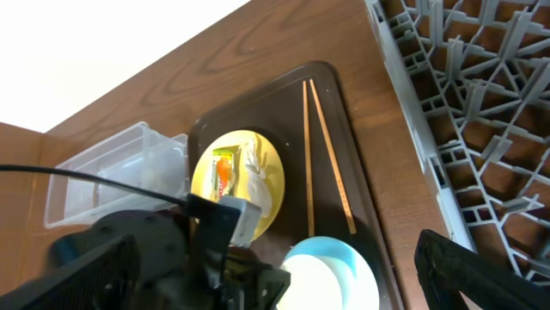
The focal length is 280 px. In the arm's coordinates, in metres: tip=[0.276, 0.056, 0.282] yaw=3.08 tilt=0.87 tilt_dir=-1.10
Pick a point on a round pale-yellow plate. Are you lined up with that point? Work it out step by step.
Round pale-yellow plate: pixel (235, 138)
Going straight down, the gripper lands at: (396, 243)
Error right in the picture: about -0.233 m
Error up in the picture: about 0.168 m
Picture right, in the arm's axes = (cos(yaw), sin(yaw)) = (cos(3.08), sin(3.08)) = (-0.998, 0.062)
Picture up, in the arm's axes = (-sin(yaw), cos(yaw)) = (-0.062, -0.998)
Move = error right * picture right + error up * picture up = -0.233 * (-0.998, 0.062) + 0.168 * (-0.062, -0.998) = (0.222, -0.182) m
Goal = tip + move = (0.276, 0.056) + (0.222, -0.182) = (0.498, -0.126) m
Distance to move = sqrt(0.222^2 + (-0.182)^2) = 0.287 m
Lined up (within 0.02 m)? 0.287 >= 0.02, so no
